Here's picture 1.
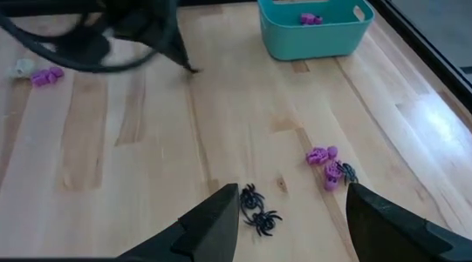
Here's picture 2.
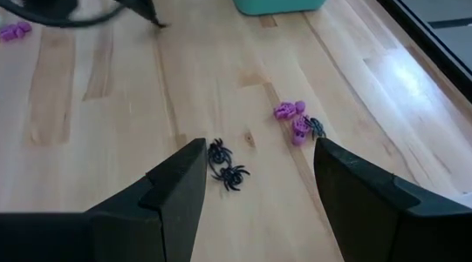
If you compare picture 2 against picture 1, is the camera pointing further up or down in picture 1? up
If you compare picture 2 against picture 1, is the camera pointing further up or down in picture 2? down
